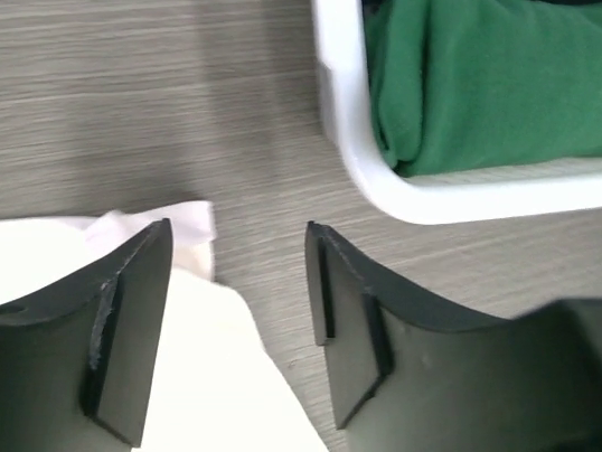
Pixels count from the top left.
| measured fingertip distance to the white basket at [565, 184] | 140 mm. |
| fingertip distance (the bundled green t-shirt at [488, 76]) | 116 mm. |
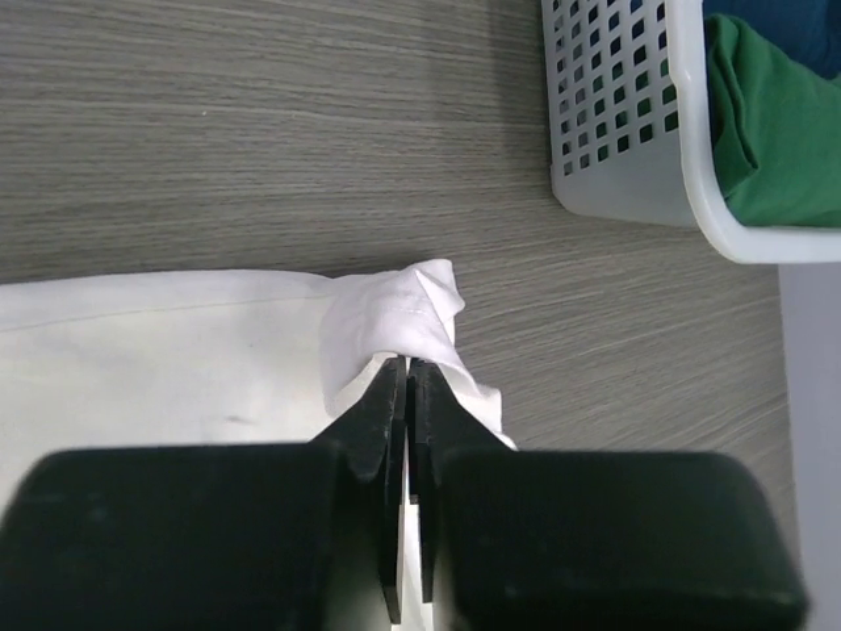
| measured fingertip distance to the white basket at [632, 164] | 137 mm. |
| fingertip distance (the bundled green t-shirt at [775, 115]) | 180 mm. |
